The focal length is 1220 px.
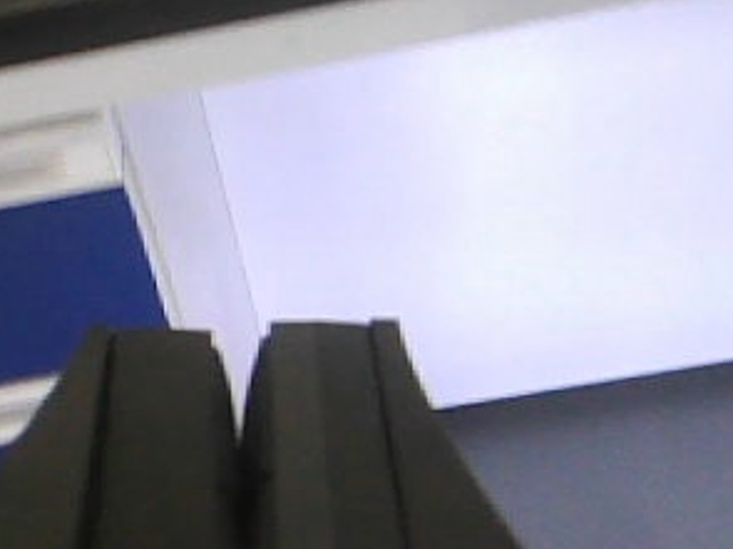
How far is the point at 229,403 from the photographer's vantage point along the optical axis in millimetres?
112

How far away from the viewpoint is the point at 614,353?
1.153m

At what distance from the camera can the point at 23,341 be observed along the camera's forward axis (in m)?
0.568

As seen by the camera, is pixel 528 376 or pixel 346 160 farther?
pixel 528 376

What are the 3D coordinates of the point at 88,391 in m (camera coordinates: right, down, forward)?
(-0.024, 0.010, 0.105)

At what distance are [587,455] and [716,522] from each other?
11.9 centimetres

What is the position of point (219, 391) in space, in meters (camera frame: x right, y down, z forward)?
(-0.013, 0.010, 0.109)

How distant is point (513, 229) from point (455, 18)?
59.4cm

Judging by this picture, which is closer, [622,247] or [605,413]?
[622,247]

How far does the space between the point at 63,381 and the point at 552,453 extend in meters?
1.085

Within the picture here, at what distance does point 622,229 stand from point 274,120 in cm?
31.7

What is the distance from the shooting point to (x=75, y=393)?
105 millimetres

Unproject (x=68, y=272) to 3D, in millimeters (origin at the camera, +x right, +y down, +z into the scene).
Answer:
(-133, 0, 542)

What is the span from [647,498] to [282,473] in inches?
42.12

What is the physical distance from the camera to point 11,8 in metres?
0.412

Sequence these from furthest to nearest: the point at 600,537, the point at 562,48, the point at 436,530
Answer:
the point at 600,537
the point at 562,48
the point at 436,530

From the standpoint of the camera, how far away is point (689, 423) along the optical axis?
1171 millimetres

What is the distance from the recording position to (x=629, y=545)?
1094mm

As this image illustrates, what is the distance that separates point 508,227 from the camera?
1.023 m

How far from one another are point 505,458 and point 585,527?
95mm

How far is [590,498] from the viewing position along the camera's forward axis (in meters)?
1.129

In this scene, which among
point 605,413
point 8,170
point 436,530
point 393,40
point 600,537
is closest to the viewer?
point 436,530

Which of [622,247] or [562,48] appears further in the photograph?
[622,247]
